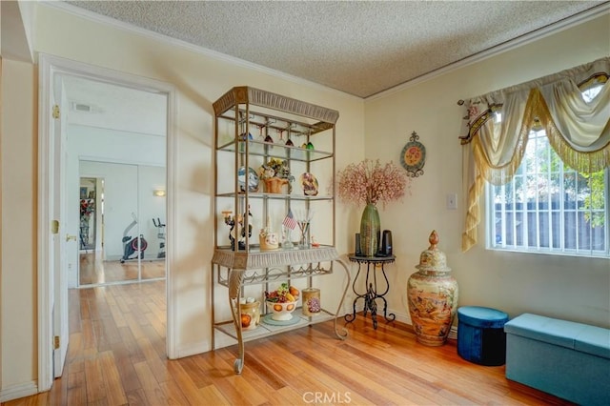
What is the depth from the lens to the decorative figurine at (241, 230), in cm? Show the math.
Edges: (249, 205), (232, 249)
True size parallel to the image plane ≈ 37.8 cm
Size in pixels = √((249 - 232)² + (249 - 205)²) = 47 px
Focal length ≈ 330 px
Distance = focal length × true size / size in pixels = 330 × 37.8 / 47 = 265.4 cm
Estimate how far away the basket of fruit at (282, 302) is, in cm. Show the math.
Edges: (282, 283), (282, 321)
True size parallel to the image plane ≈ 32.4 cm
Size in pixels = 321 - 283 = 38 px
Distance = focal length × true size / size in pixels = 330 × 32.4 / 38 = 281.4 cm
